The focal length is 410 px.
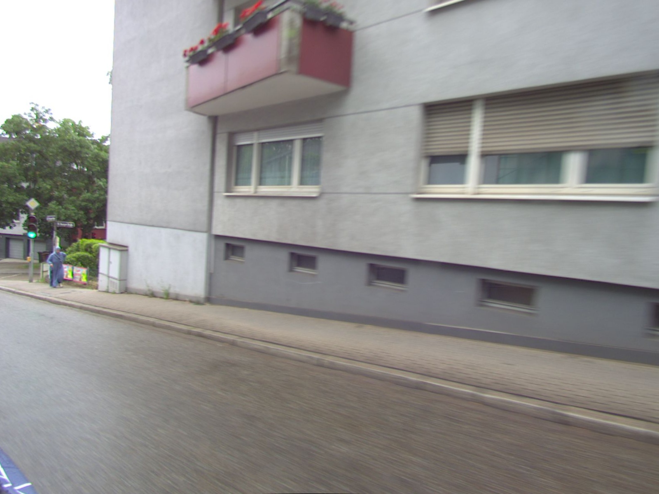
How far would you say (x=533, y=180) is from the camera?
18.4ft

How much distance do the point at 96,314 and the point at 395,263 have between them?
7.45 meters

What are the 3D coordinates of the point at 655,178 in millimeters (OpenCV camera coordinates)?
(3770, -777, 4902)

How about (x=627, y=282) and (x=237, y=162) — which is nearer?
(x=627, y=282)

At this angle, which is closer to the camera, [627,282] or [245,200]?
[627,282]

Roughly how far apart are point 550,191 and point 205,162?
753cm

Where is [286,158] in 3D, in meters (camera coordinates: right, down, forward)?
(-0.93, -1.83, 8.69)

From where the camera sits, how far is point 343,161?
290 inches

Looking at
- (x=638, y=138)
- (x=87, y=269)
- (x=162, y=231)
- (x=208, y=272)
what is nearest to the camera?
(x=638, y=138)

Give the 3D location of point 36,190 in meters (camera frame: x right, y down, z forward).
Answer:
(-25.40, -4.73, 34.62)

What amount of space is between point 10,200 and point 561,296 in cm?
3510

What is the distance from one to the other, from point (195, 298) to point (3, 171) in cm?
2788

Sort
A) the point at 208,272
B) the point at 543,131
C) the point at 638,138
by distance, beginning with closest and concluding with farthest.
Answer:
the point at 638,138 → the point at 543,131 → the point at 208,272

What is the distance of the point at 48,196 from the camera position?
29622 millimetres

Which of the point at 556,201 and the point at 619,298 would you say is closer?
the point at 619,298

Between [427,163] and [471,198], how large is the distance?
1.01 meters

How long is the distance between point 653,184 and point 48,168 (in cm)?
3655

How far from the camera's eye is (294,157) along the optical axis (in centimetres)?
854

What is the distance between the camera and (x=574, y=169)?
532 centimetres

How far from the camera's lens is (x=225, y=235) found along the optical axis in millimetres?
9665

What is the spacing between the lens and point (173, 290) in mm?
10956

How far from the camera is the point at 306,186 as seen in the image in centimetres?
823

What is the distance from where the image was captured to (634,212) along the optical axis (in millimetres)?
4779
